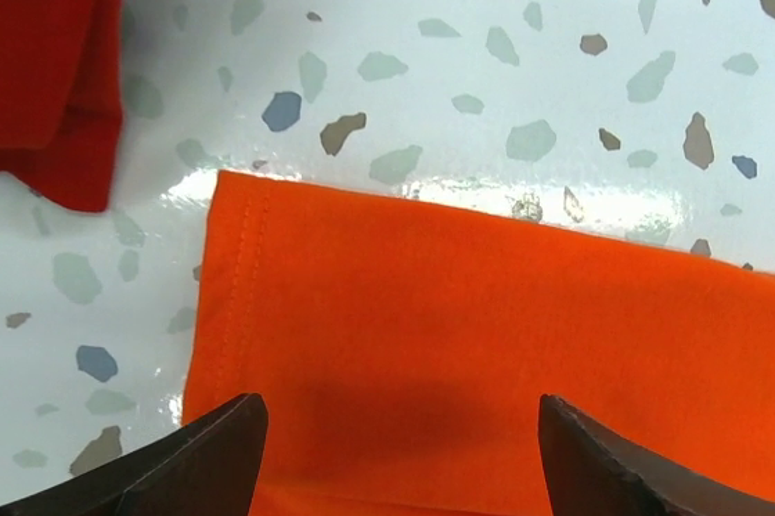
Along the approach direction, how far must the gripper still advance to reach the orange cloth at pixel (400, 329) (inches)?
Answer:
approximately 1.8 inches
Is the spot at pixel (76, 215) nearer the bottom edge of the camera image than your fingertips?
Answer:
no
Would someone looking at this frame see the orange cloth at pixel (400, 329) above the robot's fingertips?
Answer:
yes
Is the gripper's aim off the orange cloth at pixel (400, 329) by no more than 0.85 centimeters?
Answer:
no
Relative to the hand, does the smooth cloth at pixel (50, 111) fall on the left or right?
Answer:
left
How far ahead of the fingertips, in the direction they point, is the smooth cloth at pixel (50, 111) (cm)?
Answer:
approximately 5.2 centimeters
